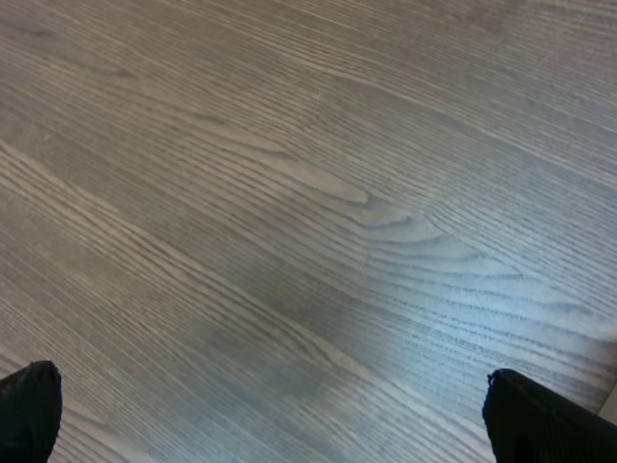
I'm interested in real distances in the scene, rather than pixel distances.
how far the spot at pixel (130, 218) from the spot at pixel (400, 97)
~26.5 cm.
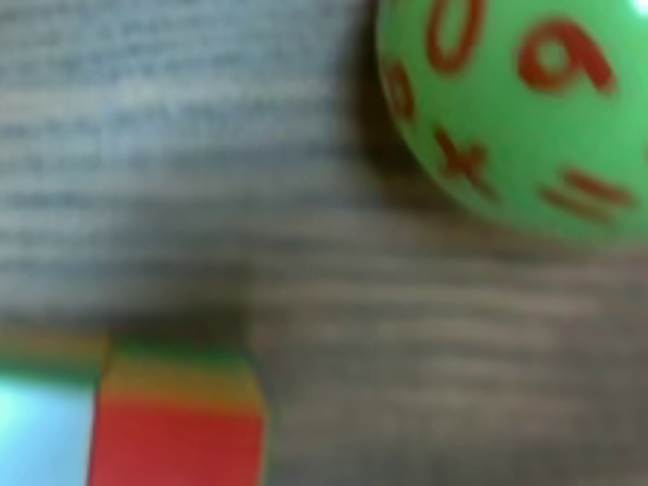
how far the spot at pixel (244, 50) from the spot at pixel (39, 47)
~3.9 cm.
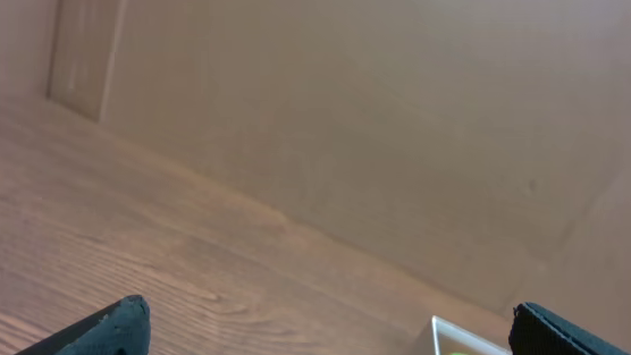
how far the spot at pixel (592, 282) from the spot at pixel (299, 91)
~60.6 cm.
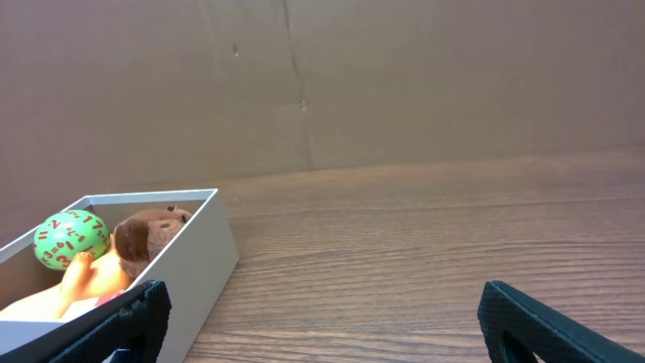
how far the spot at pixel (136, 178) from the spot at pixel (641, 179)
~89.2 cm.
